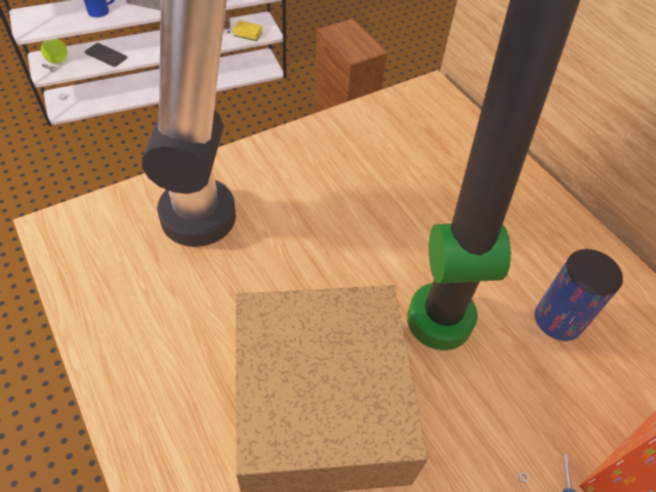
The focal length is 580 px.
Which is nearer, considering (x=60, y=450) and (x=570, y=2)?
(x=570, y=2)

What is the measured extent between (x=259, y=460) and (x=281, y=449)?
0.075 feet

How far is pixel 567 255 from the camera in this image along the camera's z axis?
0.850m

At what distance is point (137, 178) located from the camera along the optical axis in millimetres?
896

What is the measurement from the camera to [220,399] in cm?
69.5

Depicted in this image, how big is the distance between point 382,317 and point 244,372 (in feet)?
0.545

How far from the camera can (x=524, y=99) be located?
48.1 cm

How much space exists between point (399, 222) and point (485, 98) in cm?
37.5

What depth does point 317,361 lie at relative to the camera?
2.055 feet

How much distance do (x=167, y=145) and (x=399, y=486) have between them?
1.536ft

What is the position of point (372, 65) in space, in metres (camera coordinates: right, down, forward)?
(0.134, -0.543, 1.752)

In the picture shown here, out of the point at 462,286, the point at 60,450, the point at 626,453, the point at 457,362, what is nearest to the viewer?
the point at 626,453

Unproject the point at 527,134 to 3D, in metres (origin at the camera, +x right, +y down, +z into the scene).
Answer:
(0.174, -0.097, 0.509)

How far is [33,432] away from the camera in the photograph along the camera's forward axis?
1.410 m

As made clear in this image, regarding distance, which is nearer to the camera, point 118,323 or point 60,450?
point 118,323

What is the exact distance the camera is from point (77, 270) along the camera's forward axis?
79.3 centimetres

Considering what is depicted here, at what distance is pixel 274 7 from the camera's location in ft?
8.330

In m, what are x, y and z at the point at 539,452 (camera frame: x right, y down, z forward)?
(0.245, 0.239, 0.677)

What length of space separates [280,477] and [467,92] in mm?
777

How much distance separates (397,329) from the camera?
0.654m

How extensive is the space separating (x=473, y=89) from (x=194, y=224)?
0.574 meters

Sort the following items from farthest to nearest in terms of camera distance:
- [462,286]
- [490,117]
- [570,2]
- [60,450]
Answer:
[60,450] > [462,286] > [490,117] > [570,2]
